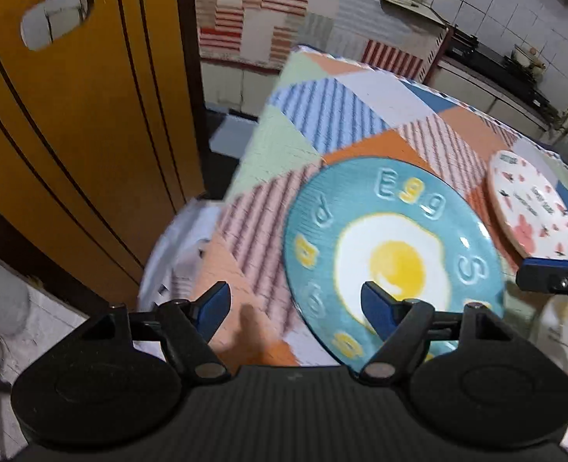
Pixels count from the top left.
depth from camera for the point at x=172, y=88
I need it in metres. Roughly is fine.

0.36m

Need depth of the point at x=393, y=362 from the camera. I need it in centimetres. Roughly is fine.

6cm

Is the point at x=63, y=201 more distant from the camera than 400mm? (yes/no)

no

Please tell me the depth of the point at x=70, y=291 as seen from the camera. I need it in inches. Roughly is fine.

10in

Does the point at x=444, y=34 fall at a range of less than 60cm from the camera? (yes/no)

no

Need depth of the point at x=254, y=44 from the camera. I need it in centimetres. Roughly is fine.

103cm

